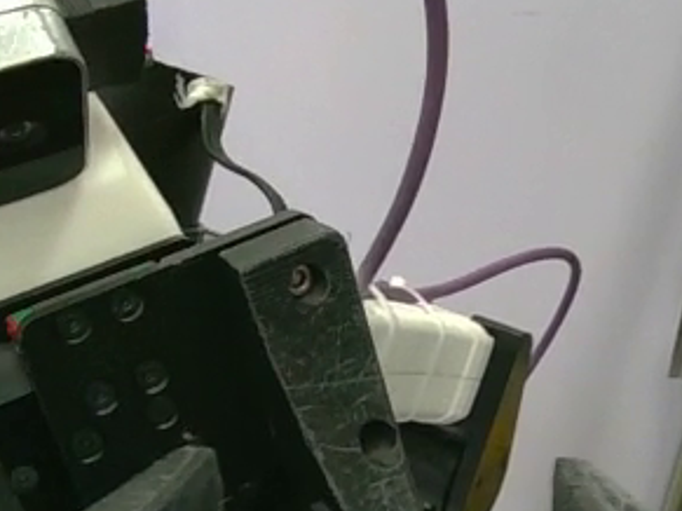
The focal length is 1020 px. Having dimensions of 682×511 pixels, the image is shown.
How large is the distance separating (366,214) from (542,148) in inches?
6.61

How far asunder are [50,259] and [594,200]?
78.3cm

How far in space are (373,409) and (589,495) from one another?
0.07 meters

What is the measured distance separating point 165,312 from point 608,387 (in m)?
0.86

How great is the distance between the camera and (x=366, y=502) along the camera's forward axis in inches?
7.27

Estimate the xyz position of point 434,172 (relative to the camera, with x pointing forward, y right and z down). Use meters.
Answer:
(0.917, 0.086, -0.073)

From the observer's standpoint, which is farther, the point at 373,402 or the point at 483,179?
the point at 483,179

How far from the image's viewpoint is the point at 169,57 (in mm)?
889

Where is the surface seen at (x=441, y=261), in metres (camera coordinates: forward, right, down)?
(0.948, 0.096, 0.007)

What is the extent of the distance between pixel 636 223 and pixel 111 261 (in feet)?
2.62

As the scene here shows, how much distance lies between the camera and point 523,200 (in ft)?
3.04

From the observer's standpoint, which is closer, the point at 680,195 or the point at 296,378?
the point at 296,378

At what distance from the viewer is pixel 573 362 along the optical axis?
3.216 ft

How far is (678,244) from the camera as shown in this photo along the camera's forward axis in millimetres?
934

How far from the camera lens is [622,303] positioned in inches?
37.73

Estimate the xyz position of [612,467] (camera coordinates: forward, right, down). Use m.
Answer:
(1.022, 0.283, 0.220)

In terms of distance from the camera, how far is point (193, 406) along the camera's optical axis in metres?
0.20

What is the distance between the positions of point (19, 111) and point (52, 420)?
0.05 metres

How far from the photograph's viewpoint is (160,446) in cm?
19.5

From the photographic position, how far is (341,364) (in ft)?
0.62
